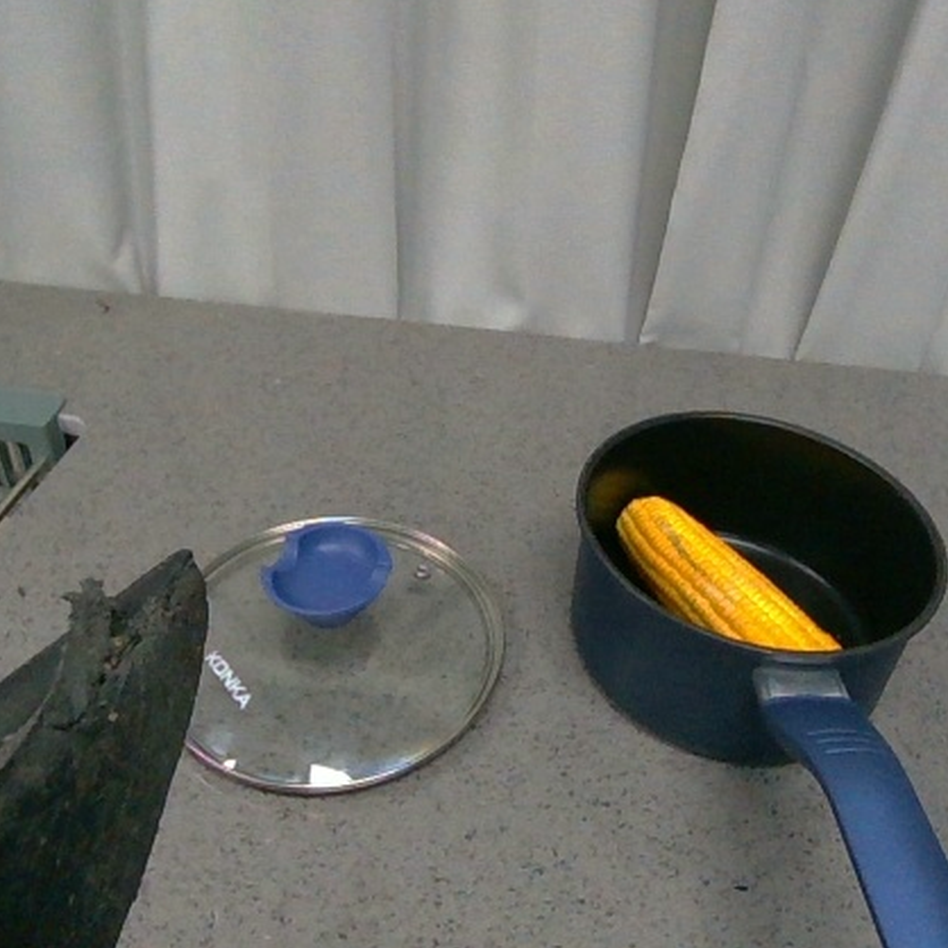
the pot handle offset from fingertips: 11.0 centimeters right; 17.9 centimeters down; 9.2 centimeters forward
